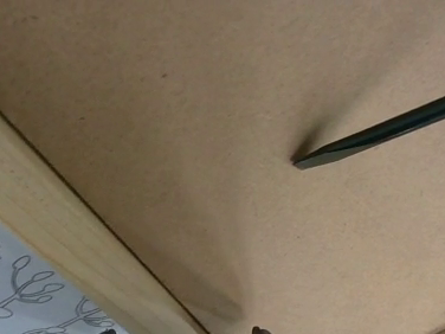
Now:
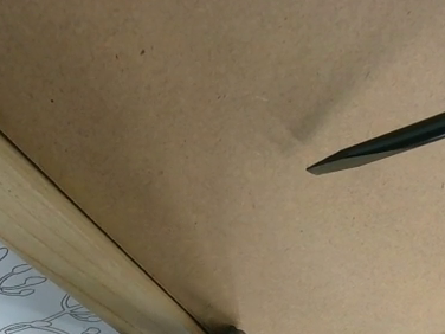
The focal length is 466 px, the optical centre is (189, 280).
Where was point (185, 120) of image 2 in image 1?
[200, 135]
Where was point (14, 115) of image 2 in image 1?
[50, 131]
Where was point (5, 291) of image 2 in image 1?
[24, 299]
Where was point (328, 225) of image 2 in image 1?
[323, 230]
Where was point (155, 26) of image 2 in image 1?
[178, 53]
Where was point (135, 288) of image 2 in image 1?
[150, 291]
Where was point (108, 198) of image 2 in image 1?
[128, 207]
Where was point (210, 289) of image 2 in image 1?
[216, 292]
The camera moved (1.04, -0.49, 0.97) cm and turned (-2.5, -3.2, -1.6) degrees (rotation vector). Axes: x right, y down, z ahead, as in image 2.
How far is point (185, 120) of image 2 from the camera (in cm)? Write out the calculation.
Same point in image 1: (200, 135)
Lens distortion: small
With the camera's turn undone = (200, 135) rotated by (2.5, 3.2, 1.6) degrees = (231, 113)
Disparity in x = 231 − 185 = 46 px
Pixels from centre = 231 − 189 = 42 px
Depth = (focal length × move right − pixels from centre × move ahead) / disparity = (466 × 1.04 − 42 × 0.97) / 46 = (484.64 − 40.74) / 46 = 443.9 / 46 = 9.7 cm
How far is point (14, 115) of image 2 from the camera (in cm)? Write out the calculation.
Same point in image 1: (50, 131)
Lens distortion: small
With the camera's turn undone = (50, 131) rotated by (2.5, 3.2, 1.6) degrees = (81, 107)
Disparity in x = 81 − 14 = 67 px
Pixels from centre = 81 − 189 = -108 px
Depth = (focal length × move right − pixels from centre × move ahead) / disparity = (466 × 1.04 − (-108) × 0.97) / 67 = (484.64 − (-104.76)) / 67 = 589.4 / 67 = 8.8 cm
